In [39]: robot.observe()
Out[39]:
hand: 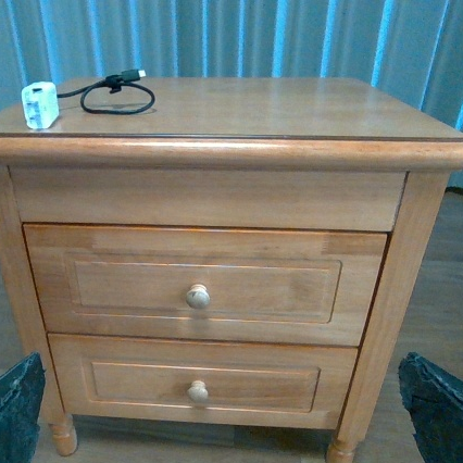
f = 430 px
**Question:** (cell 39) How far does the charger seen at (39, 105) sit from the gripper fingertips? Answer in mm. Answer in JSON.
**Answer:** {"estimate_mm": 362}

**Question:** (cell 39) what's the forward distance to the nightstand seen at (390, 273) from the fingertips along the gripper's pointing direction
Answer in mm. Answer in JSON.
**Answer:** {"estimate_mm": 304}

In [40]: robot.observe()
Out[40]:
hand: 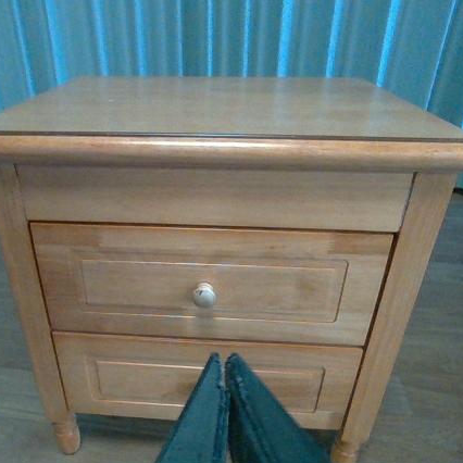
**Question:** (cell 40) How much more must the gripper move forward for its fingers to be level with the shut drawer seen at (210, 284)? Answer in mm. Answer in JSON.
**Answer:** {"estimate_mm": 322}

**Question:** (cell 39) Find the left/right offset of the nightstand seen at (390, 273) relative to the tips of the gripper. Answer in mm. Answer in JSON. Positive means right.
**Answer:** {"right_mm": 208}

